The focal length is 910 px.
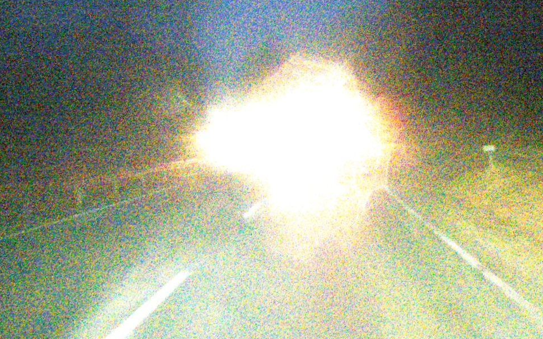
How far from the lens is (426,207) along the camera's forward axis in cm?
1965

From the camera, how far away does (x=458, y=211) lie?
1797 cm

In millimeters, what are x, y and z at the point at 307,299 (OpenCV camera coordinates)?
(363, 1236, 9126)

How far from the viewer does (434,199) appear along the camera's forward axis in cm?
2152

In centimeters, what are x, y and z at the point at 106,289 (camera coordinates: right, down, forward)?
(-173, 121, 986)

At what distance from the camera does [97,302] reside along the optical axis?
362 inches

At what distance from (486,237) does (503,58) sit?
87.0 feet

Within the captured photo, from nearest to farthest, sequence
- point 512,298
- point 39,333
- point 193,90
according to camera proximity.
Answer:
point 39,333, point 512,298, point 193,90

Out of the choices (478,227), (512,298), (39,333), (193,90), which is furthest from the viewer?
(193,90)

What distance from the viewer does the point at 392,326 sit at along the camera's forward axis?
25.5ft

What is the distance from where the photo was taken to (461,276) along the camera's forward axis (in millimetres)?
10562

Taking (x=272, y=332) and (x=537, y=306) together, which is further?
(x=537, y=306)

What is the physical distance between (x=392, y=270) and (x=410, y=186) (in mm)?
15712

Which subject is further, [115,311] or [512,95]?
[512,95]

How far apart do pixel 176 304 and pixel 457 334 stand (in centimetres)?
284

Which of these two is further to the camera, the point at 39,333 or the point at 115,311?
the point at 115,311

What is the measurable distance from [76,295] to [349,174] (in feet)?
82.9

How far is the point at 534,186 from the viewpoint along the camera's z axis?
59.0 ft

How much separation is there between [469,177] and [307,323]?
18642 millimetres

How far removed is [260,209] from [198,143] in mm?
40488

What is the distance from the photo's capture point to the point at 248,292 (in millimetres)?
9433

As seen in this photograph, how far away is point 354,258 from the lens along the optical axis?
12.4 meters

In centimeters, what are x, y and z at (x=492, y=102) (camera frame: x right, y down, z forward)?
(920, -268, 3725)
